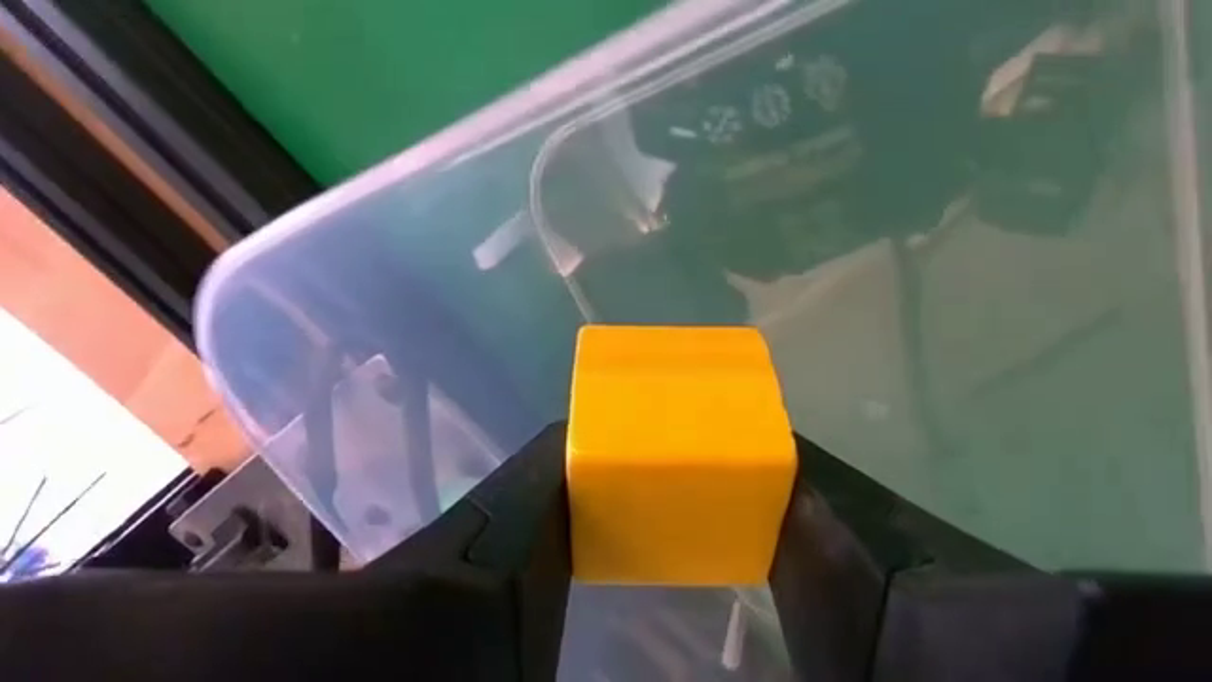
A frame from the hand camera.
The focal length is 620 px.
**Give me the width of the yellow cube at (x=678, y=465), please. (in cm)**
Around 3.0 centimetres across.

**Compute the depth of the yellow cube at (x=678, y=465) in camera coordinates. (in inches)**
Its depth is about 3.2 inches.

